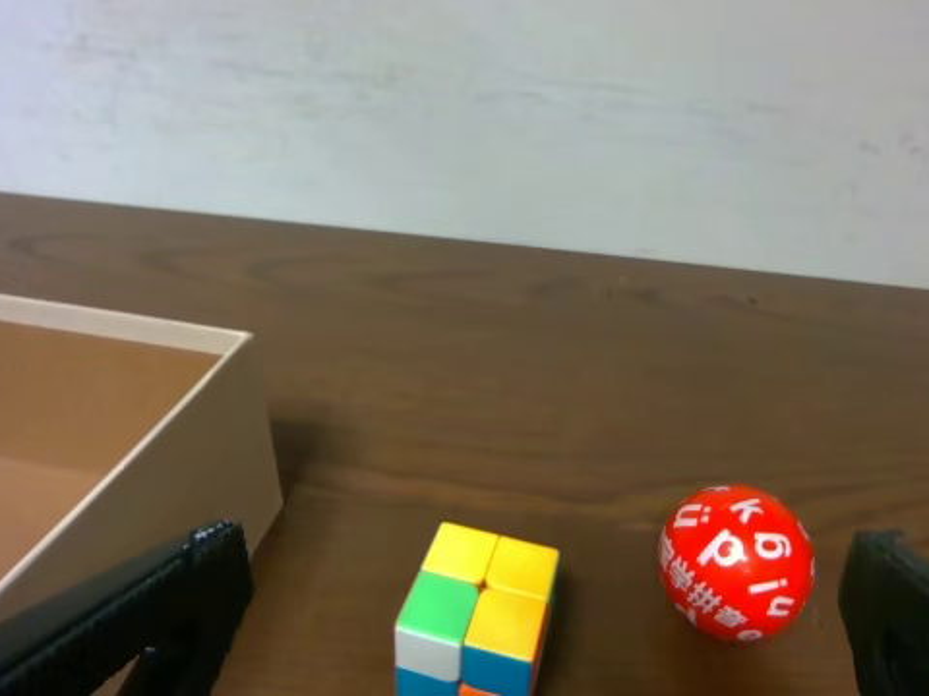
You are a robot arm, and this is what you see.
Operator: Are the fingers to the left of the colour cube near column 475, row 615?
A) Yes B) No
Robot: B)
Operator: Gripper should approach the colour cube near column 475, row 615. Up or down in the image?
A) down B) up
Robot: A)
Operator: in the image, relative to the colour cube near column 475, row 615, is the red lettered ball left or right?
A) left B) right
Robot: B)
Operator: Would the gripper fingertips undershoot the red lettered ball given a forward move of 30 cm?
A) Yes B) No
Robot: B)
